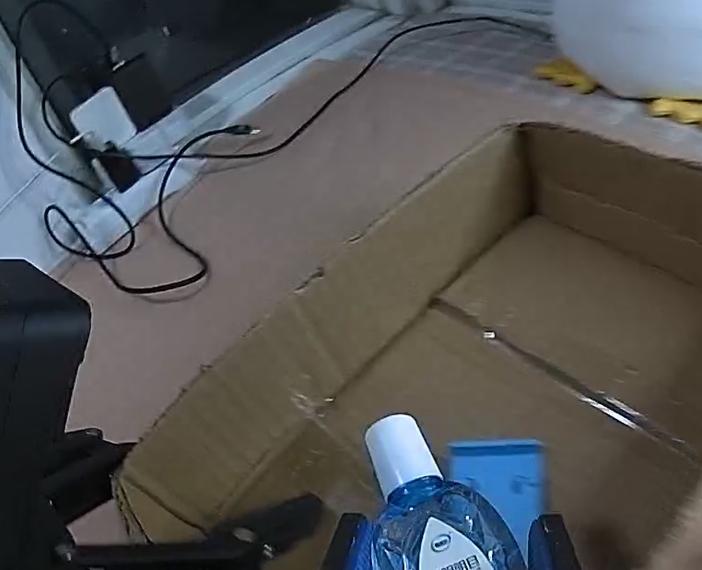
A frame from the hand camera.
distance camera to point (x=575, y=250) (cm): 27.9
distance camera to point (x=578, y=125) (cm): 37.1
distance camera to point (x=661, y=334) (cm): 22.7
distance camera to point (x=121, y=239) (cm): 46.9
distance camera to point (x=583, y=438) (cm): 20.9
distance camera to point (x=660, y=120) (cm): 35.1
